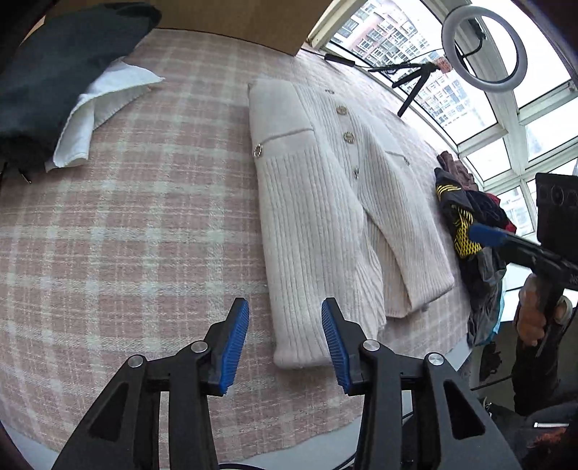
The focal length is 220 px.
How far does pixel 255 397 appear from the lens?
0.398ft

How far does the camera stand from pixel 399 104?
462 mm

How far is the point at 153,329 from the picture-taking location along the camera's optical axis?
0.347 ft

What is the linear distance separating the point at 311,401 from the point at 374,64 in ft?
2.389

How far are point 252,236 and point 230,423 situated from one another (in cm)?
13.4

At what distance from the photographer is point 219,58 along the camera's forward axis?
19.4 centimetres

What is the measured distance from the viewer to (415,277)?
0.650ft

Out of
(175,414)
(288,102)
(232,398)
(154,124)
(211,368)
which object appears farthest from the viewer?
(288,102)

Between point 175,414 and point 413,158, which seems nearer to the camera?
point 175,414

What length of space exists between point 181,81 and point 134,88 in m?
0.053

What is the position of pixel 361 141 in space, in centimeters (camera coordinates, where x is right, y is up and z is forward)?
(7.8, 10.8, 21.0)

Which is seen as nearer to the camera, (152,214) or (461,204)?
(152,214)

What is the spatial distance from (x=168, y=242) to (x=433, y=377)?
0.492ft

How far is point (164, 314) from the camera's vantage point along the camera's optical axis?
0.112 meters

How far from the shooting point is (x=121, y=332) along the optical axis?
9.5cm

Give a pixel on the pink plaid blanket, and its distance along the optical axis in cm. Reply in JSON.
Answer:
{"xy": [126, 235], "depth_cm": 11.2}

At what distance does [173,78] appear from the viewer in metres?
0.157

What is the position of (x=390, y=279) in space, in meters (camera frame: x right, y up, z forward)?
(0.102, -0.037, 0.202)
